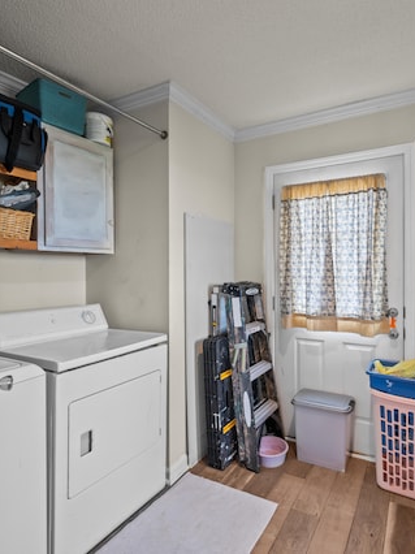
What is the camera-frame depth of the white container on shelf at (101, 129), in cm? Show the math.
Edge pixels: (100, 112), (100, 143)
Actual size parallel to the image plane ≈ 20.1 cm
Apparent size = 143 - 112 = 31 px
Focal length ≈ 350 px
Depth = focal length * actual size / apparent size = 350 * 20.1 / 31 = 226.9 cm
